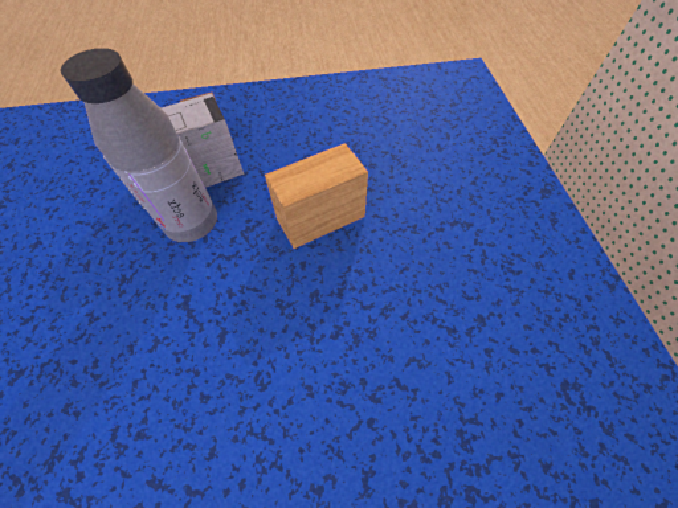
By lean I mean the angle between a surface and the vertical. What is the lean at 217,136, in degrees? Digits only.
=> 0
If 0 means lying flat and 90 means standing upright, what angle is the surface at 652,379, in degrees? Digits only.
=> 0
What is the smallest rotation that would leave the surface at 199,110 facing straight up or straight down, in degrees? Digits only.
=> 0
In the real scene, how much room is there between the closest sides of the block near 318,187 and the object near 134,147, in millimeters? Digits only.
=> 52
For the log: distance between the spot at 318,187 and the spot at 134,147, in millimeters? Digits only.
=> 114
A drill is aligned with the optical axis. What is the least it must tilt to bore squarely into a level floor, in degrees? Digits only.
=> 31
